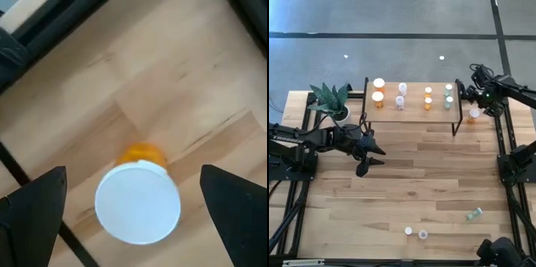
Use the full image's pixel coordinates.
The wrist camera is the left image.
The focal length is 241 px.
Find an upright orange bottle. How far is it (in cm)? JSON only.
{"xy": [139, 200], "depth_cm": 12.6}
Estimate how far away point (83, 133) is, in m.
0.196
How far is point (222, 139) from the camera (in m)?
0.182
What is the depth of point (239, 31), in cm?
16.6
